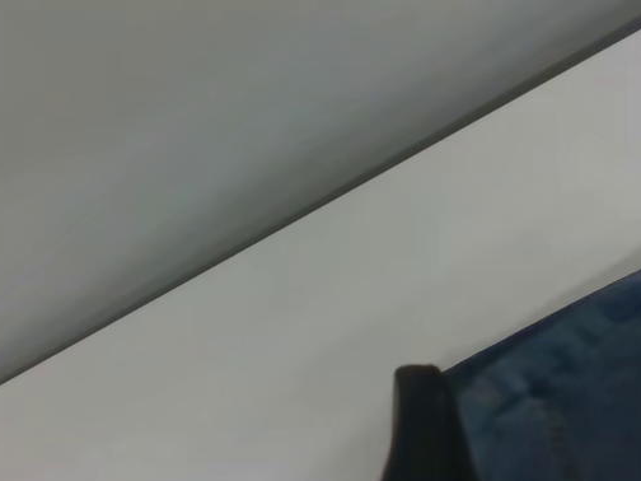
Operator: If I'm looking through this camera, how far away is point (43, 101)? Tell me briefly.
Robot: About 35.5 cm from the camera.
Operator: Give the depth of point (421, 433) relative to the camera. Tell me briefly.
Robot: Point (421, 433) sits about 10.3 cm away.
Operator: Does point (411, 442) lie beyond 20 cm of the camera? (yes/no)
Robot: no
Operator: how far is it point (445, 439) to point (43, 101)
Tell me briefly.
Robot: About 30.4 cm apart.
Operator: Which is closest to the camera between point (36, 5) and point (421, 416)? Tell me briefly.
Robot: That would be point (421, 416).
